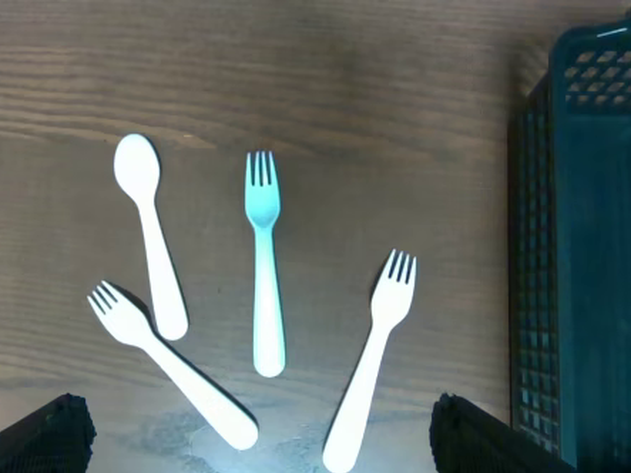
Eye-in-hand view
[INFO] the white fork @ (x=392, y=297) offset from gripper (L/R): 9.6 cm right
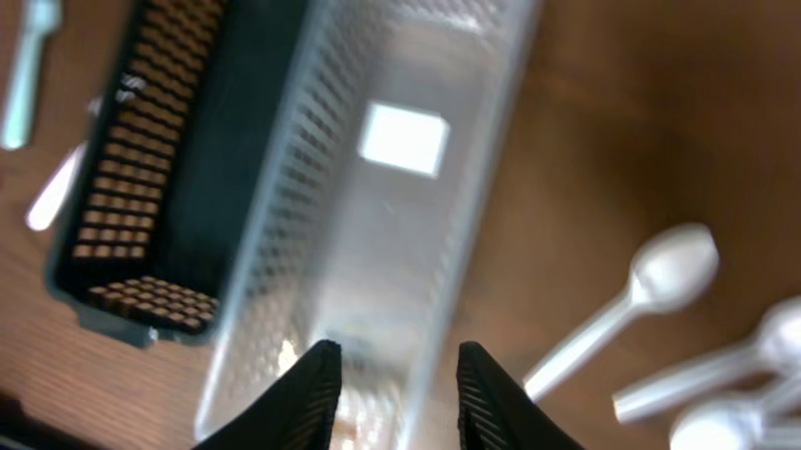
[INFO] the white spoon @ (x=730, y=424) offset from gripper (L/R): 23.2 cm right
